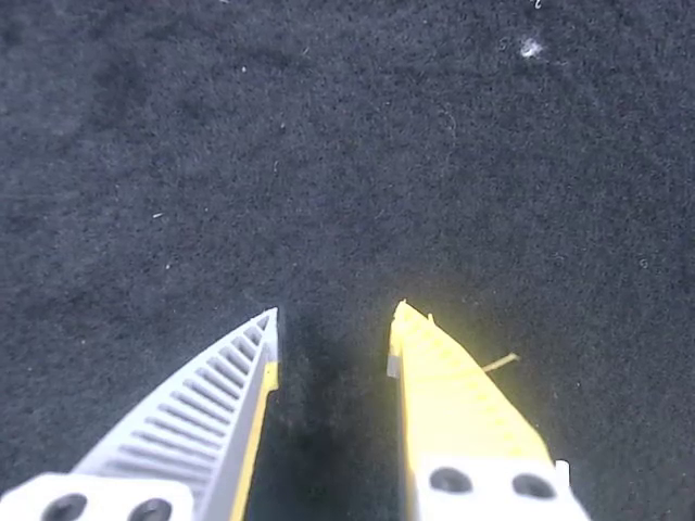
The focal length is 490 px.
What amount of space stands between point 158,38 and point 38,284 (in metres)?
0.076

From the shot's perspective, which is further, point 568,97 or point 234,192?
point 568,97

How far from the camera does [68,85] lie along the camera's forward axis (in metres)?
0.135

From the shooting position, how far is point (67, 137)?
13.5 centimetres

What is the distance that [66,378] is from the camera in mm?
134

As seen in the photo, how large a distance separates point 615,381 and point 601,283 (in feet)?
0.117

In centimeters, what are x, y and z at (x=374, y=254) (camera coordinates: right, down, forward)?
(0.9, -0.2, 15.7)

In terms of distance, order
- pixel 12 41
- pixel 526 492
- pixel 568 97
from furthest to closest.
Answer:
1. pixel 568 97
2. pixel 12 41
3. pixel 526 492

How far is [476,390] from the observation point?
10.0cm

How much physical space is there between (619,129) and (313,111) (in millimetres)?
114

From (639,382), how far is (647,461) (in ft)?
0.097

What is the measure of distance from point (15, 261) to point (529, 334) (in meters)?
0.159

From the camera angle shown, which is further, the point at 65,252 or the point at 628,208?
the point at 628,208

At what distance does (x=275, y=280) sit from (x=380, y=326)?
3.7 cm

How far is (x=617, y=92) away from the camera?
18.0cm

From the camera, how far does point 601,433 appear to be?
176mm

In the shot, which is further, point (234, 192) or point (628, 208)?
point (628, 208)

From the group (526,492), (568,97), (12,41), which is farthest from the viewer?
(568,97)

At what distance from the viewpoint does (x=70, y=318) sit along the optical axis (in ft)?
0.442

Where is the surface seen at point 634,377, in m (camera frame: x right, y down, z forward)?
(0.106, 0.043, 0.180)

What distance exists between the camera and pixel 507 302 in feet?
0.552

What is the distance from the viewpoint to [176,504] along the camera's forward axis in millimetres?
67

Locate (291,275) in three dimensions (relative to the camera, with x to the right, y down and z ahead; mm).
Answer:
(-17, 4, 150)
